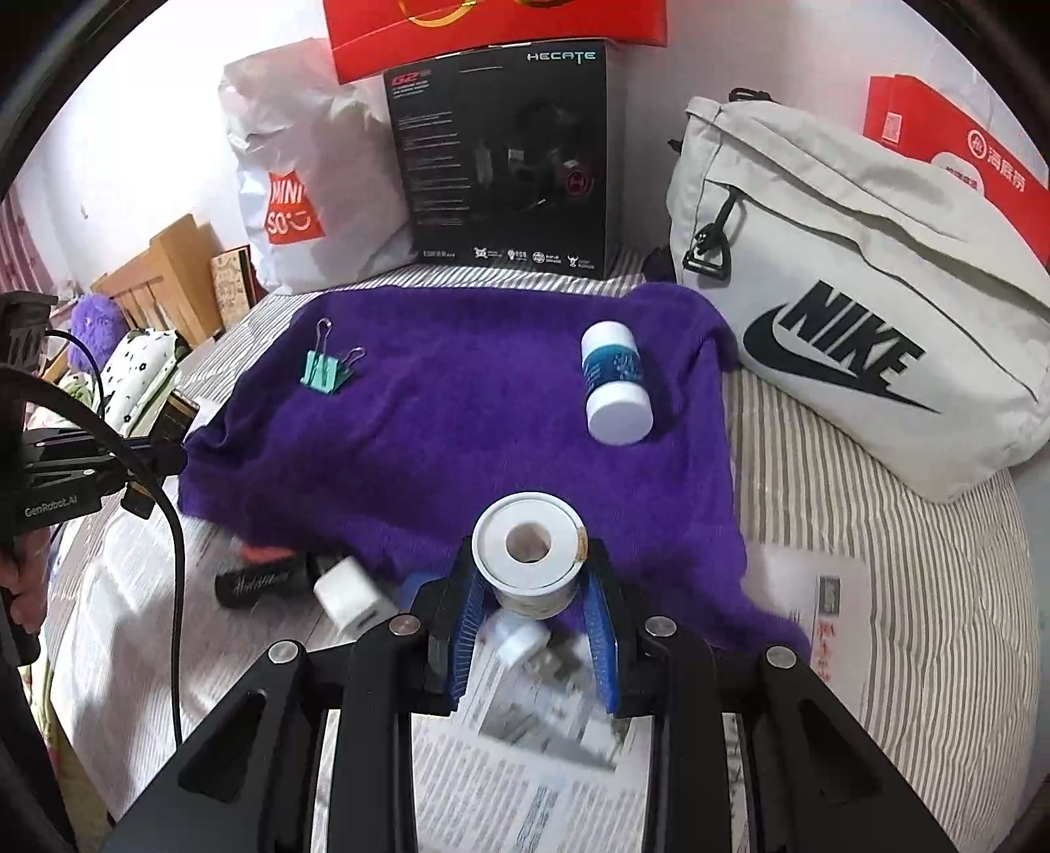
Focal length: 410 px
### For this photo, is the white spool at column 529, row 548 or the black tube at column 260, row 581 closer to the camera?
the white spool

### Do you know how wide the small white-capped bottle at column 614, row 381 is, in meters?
about 0.033 m

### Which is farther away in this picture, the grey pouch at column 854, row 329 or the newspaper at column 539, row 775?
the grey pouch

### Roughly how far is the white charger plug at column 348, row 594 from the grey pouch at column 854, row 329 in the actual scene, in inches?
about 12.1 in

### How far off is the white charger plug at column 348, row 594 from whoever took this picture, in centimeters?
about 15.9 cm

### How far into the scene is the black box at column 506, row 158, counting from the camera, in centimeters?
about 29.3 cm

